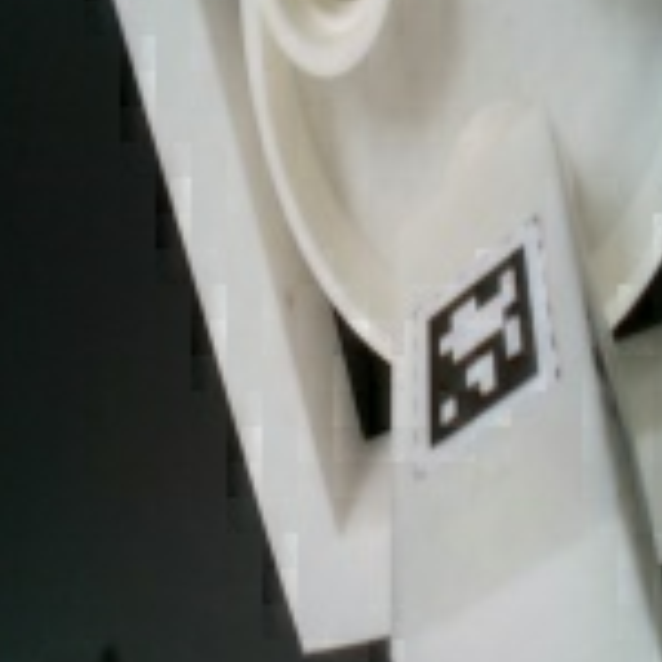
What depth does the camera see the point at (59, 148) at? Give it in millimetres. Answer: 216 millimetres from the camera.
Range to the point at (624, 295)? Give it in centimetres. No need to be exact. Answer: 15 centimetres from the camera.
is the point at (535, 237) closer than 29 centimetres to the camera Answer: yes
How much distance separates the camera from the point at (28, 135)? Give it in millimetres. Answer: Roughly 218 millimetres from the viewpoint.
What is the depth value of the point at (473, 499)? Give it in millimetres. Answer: I'd estimate 108 millimetres.
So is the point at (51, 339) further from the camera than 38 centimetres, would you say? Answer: no
